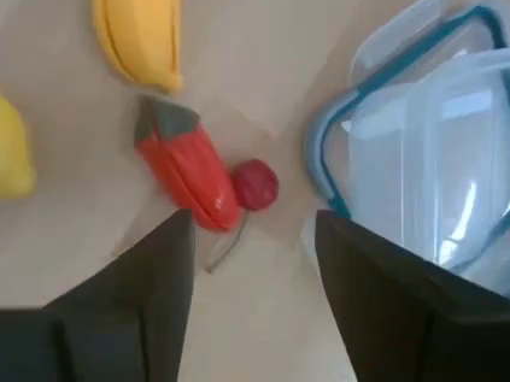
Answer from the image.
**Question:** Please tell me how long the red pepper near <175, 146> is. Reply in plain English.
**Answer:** It's 2.8 inches long.

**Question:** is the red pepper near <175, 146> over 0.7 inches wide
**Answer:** yes

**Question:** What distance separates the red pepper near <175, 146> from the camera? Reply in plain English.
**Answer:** About 6.6 inches from the camera.

